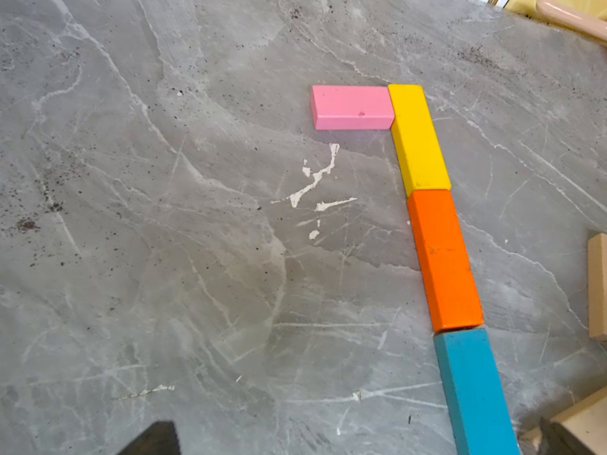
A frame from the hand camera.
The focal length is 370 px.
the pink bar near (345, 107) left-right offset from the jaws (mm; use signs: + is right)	-3
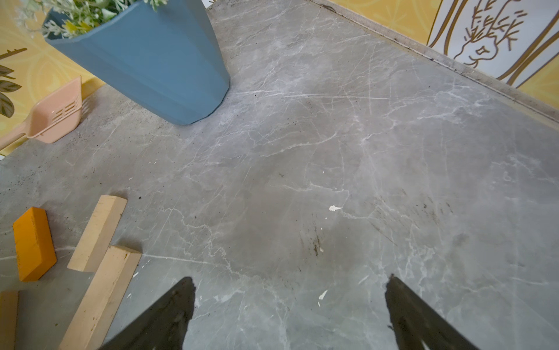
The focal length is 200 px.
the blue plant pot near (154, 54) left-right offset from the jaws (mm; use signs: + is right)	-117
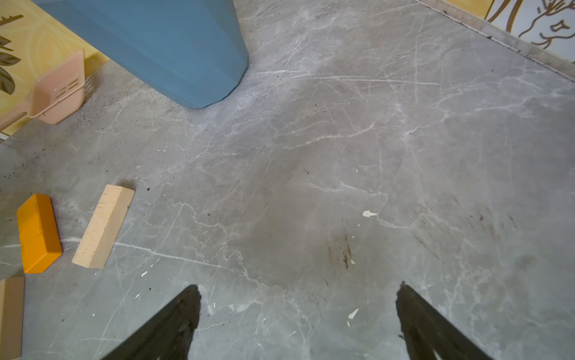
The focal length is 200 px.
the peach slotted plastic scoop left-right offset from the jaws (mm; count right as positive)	-354
